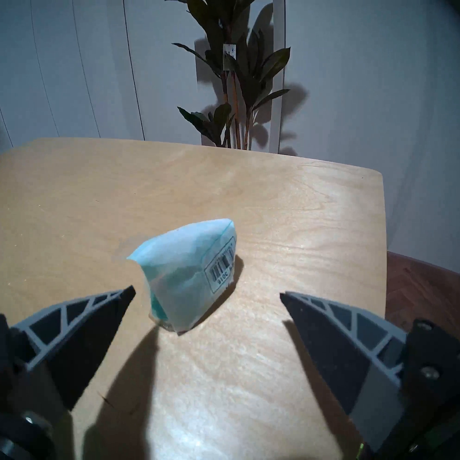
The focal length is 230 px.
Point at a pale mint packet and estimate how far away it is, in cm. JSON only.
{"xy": [187, 264], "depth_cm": 11.7}
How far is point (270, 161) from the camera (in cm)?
36.5
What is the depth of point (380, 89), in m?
0.993
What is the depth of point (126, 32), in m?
1.579
